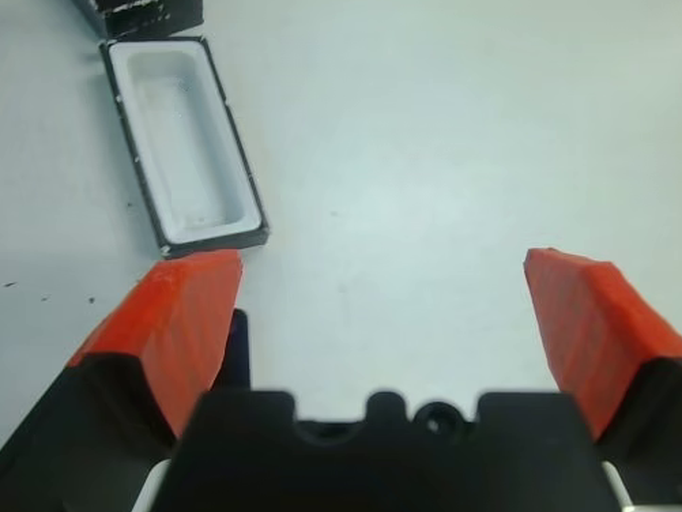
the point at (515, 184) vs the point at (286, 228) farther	The point at (515, 184)
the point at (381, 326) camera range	22.0 cm
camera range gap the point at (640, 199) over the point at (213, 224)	10.8 cm
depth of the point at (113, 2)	20.0 cm
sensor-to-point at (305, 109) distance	24.4 cm
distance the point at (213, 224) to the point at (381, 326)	10.1 cm
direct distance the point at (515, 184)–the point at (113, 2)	24.2 cm
